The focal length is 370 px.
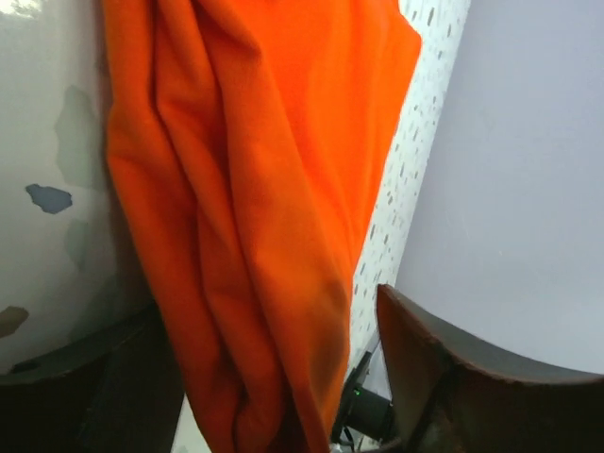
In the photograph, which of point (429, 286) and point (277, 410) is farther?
point (429, 286)

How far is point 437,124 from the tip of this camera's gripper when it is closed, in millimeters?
552

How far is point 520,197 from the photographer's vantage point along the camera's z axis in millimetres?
641

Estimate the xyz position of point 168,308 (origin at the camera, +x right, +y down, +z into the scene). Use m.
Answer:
(-0.039, 0.022, 0.103)

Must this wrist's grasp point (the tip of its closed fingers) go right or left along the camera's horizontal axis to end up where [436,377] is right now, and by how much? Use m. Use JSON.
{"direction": "right", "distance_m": 0.037}

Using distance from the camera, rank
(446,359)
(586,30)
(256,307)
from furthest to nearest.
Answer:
(586,30) → (256,307) → (446,359)

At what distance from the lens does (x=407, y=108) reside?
390mm

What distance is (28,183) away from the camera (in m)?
0.083

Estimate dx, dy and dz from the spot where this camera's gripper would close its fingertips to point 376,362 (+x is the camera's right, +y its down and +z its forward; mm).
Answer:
(149, 251, 609)

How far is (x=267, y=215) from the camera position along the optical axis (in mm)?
98

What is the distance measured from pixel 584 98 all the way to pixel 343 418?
1.993 feet

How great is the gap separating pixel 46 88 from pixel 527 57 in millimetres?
682

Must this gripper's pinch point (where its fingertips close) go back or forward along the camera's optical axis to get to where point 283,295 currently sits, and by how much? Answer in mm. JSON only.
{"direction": "back", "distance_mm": 48}

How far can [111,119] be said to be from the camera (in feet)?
0.302

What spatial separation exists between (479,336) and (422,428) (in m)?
0.757

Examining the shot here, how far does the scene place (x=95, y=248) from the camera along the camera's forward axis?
0.104m

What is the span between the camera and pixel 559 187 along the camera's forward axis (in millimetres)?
609

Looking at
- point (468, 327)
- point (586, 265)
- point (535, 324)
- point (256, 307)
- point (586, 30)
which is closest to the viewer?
point (256, 307)

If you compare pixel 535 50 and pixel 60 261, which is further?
pixel 535 50

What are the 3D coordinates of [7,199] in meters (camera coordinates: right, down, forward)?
(-0.066, -0.007, 0.080)

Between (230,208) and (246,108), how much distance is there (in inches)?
1.03

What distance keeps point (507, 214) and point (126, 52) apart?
699mm

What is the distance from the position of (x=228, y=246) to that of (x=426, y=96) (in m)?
0.435

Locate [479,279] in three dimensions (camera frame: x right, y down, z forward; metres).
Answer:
(0.337, 0.099, 0.718)

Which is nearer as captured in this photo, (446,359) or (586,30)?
(446,359)

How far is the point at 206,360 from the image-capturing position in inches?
4.19

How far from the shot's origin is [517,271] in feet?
2.234
